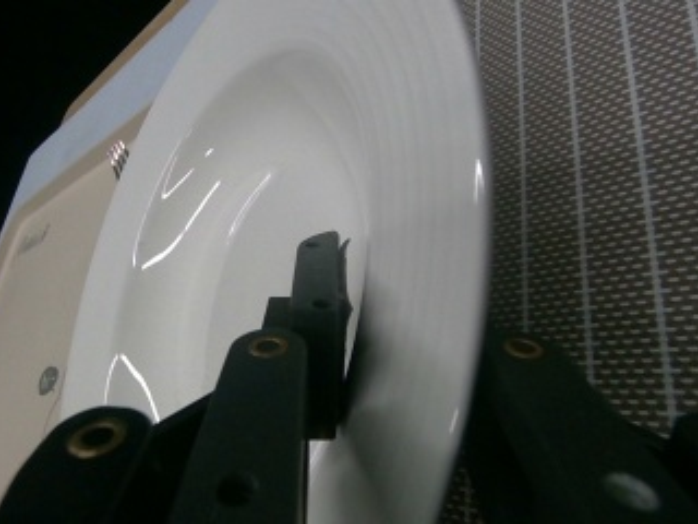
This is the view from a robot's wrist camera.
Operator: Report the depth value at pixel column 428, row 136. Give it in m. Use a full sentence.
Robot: The distance from the camera to pixel column 428, row 136 comes out to 0.08m.
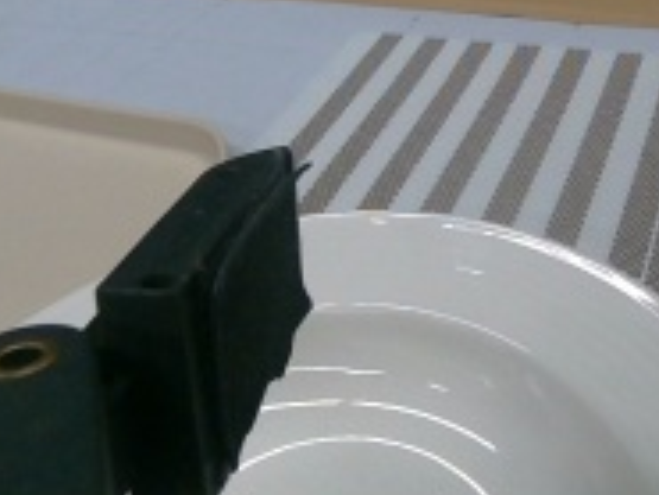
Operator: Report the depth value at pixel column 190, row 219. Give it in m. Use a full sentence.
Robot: The distance from the camera to pixel column 190, row 219 comes out to 0.09m.
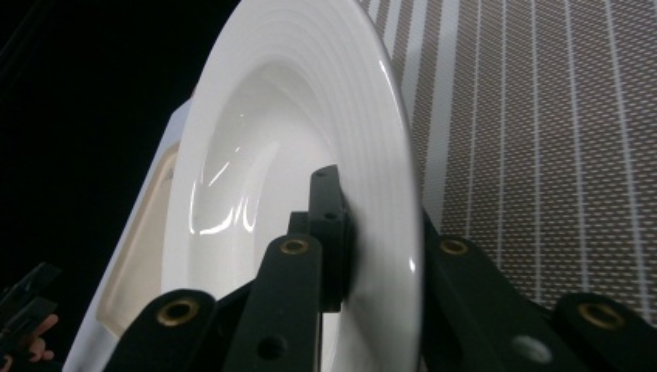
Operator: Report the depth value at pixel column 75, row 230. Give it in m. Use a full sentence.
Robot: The distance from the camera to pixel column 75, row 230 comes out to 1.06m.
